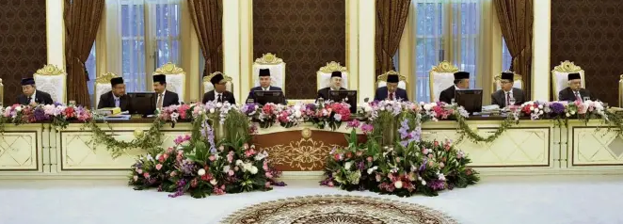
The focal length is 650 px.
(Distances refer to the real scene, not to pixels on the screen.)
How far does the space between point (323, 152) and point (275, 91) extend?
31.6 inches

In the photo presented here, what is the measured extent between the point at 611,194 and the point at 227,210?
11.0 ft

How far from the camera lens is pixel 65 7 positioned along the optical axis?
934cm

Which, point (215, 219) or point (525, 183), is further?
point (525, 183)

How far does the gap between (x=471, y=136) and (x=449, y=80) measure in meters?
2.03

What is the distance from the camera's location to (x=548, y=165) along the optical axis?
6.48 m

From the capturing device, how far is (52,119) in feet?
20.5

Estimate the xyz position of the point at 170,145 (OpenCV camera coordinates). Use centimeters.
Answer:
(-137, 33, 628)

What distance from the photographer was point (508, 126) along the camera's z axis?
249 inches

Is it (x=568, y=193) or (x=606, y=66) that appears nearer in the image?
(x=568, y=193)

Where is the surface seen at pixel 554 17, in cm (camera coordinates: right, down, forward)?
(361, -141, 964)

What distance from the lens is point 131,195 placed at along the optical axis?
571 cm

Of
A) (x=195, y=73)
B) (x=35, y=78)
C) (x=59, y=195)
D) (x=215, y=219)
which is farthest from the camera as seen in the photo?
(x=195, y=73)

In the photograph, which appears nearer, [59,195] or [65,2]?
[59,195]

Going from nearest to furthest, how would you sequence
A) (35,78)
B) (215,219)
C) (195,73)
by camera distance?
1. (215,219)
2. (35,78)
3. (195,73)

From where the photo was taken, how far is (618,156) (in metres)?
6.49

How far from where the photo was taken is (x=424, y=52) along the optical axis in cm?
969

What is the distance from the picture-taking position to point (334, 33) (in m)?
9.51

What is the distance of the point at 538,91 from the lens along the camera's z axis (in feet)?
31.3

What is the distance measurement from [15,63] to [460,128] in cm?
679

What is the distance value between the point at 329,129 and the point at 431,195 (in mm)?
1165

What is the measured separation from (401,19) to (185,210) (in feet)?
17.4

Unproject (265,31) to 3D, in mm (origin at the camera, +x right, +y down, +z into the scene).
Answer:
(-672, -1185, 9498)
